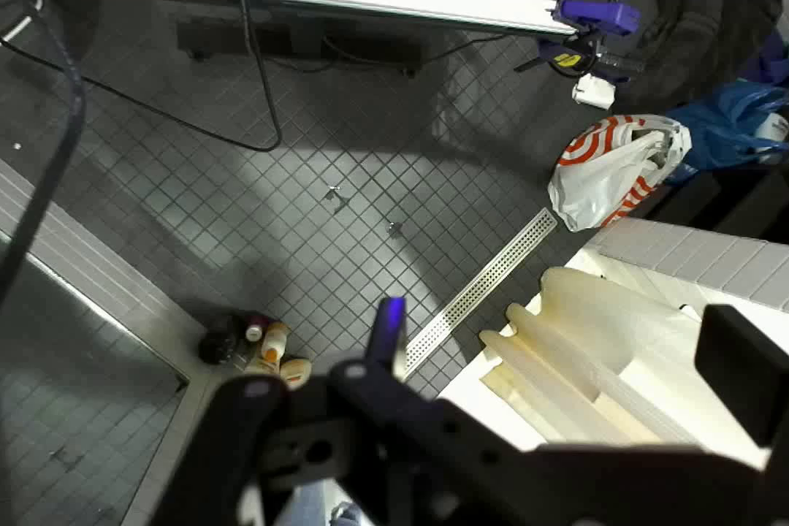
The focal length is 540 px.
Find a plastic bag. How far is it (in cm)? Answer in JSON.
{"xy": [619, 159], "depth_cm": 138.6}
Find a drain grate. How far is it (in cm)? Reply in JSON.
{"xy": [524, 242], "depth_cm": 159.2}
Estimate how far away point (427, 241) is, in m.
1.535
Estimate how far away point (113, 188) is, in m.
1.329
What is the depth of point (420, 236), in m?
1.528
